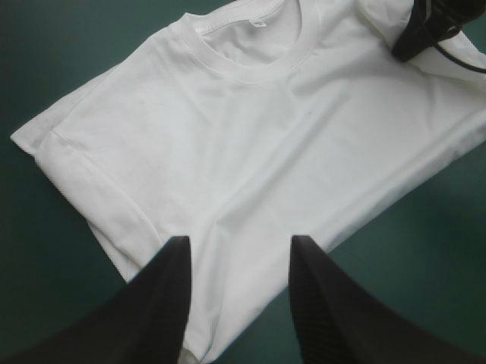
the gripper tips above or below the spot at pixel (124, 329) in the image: above
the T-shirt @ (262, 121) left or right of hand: right
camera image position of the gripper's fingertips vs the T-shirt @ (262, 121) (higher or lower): lower
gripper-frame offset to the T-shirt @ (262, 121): right: 26 mm; down: 32 mm; forward: 303 mm
